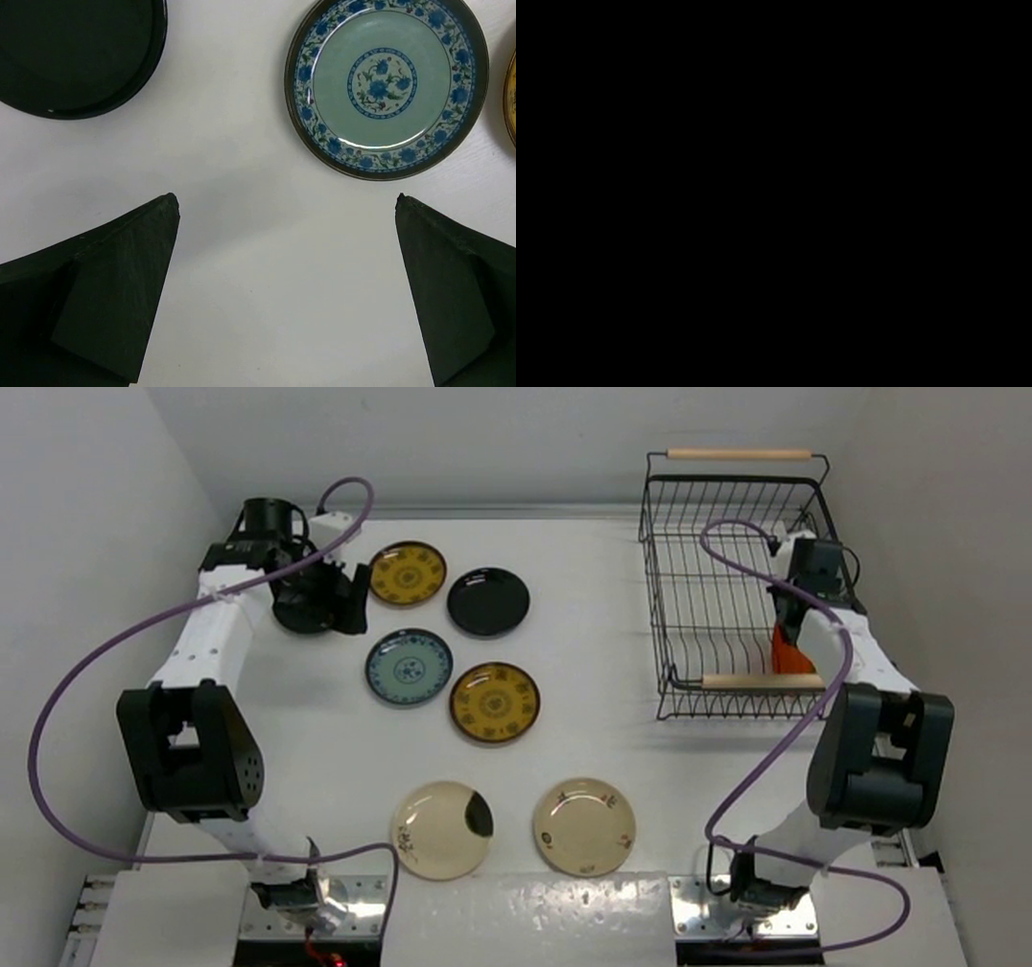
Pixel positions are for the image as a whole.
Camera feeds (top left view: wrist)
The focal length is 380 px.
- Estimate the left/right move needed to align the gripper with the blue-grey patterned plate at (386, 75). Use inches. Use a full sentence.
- To line the gripper up with the blue-grey patterned plate at (386, 75), it needs to move 2.8 in right.
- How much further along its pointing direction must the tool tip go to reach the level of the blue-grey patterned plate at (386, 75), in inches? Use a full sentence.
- The axial distance from the jaws to the blue-grey patterned plate at (386, 75) is 5.8 in.
